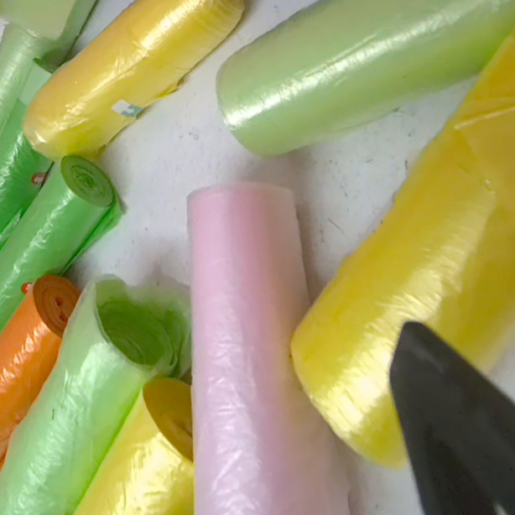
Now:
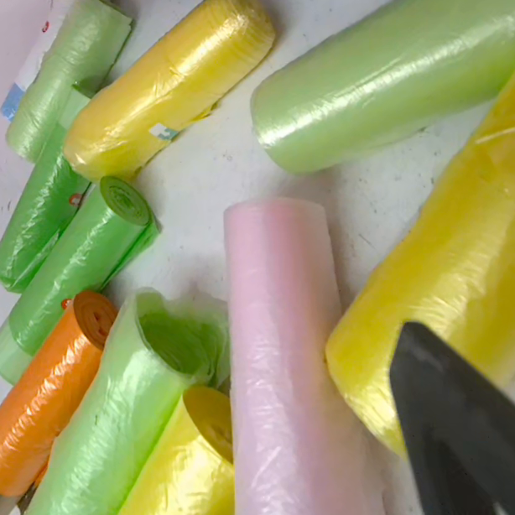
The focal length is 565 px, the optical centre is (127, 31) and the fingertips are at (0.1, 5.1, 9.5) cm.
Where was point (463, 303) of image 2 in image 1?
[437, 301]
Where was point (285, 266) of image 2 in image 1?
[250, 256]
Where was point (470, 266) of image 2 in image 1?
[445, 262]
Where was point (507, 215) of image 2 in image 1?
[486, 207]
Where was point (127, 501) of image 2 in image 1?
[86, 497]
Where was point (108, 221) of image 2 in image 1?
[69, 202]
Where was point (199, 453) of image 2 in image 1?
[158, 451]
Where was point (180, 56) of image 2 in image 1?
[144, 29]
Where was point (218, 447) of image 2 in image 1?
[178, 444]
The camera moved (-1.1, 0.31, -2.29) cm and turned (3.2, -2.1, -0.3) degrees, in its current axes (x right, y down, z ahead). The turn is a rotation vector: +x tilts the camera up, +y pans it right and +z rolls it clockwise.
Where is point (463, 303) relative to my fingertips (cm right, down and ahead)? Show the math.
Same point in image 1: (437, 301)
Lens distortion: small
Corrected for the turn = (437, 301) rotated by (-3.2, 2.1, 0.3) degrees = (473, 349)
Parallax in y = 349 - 303 = 46 px
Pixels from centre = 349 - 31 = 318 px
Depth = (focal length * move down - pixels from centre * move ahead) / parallax = (565 * 0.31 - 318 * (-2.29)) / 46 = (175.15 - (-728.22)) / 46 = 903.37 / 46 = 19.6 cm
Right of the camera ≈ 11.7 cm
Down from the camera ≈ 8.8 cm
From the fingertips = (right, down, depth) - fingertips = (11.7, 8.8, 19.6) - (0.1, 5.1, 9.5) = (11.6, 3.7, 10.1) cm
Would the fingertips close on that exact spot? no
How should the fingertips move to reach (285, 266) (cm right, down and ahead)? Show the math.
Same point in image 1: (250, 256)
Lens distortion: small
Corrected for the turn = (250, 256) rotated by (-3.2, 2.1, 0.3) degrees = (274, 296)
Parallax in y = 296 - 266 = 30 px
Pixels from centre = 296 - 31 = 265 px
Depth = (focal length * move down - pixels from centre * move ahead) / parallax = (565 * 0.31 - 265 * (-2.29)) / 30 = (175.15 - (-606.85)) / 30 = 782 / 30 = 26.1 cm
Right of the camera ≈ 7.3 cm
Down from the camera ≈ 10.1 cm
From the fingertips = (right, down, depth) - fingertips = (7.3, 10.1, 26.1) - (0.1, 5.1, 9.5) = (7.2, 5.0, 16.6) cm
Would the fingertips close on that exact spot? no
